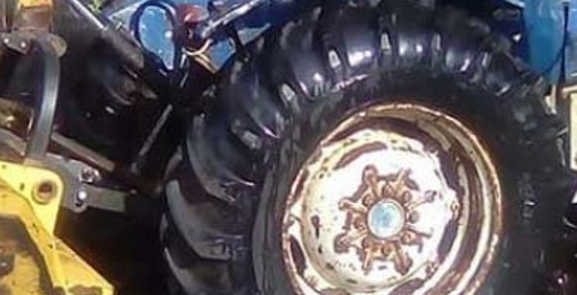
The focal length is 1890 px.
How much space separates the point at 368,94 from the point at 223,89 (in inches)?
20.0

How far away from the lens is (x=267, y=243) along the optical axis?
6201mm

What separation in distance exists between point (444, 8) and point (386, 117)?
43 cm

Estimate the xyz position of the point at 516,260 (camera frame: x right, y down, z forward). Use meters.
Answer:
(0.82, 0.40, 6.75)

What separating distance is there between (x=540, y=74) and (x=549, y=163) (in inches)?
18.4

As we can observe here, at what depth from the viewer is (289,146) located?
6.15 meters

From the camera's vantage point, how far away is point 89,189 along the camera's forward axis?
647cm

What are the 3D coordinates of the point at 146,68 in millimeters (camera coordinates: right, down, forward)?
(-497, -275, 6603)

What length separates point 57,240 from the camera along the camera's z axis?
6.25 meters

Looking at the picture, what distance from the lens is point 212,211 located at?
608cm

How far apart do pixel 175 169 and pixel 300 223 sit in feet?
1.89

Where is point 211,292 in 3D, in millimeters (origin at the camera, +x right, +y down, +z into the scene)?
(-250, 472, 6124)

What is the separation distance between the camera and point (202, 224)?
240 inches

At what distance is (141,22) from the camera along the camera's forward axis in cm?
694

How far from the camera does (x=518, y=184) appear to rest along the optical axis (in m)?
6.70

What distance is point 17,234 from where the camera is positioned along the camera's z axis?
604cm

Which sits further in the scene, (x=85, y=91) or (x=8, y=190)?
(x=85, y=91)

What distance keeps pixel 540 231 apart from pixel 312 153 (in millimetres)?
972

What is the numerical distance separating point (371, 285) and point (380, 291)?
6 cm
